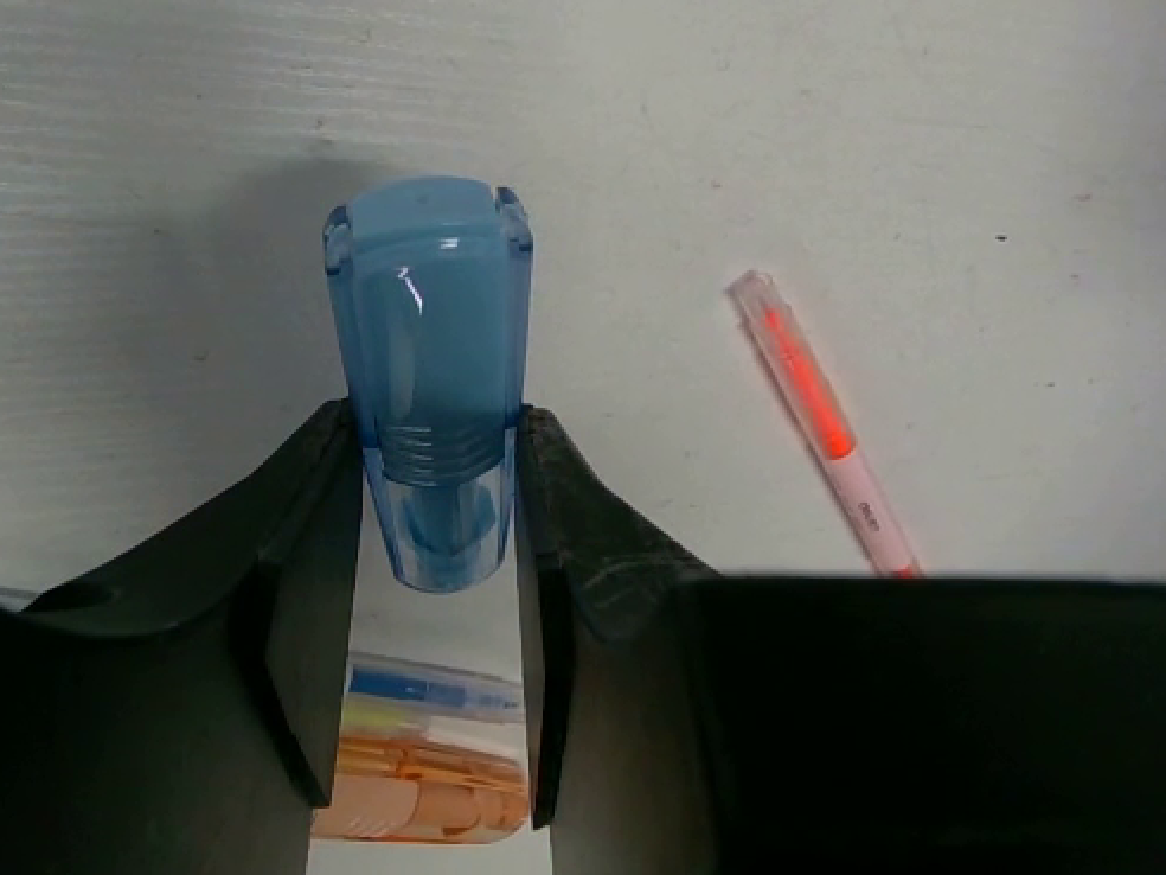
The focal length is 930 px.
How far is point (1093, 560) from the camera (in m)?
0.28
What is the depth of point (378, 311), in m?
0.12
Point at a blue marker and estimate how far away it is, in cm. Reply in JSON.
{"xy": [430, 254], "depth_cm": 11.5}
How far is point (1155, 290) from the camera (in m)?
0.24
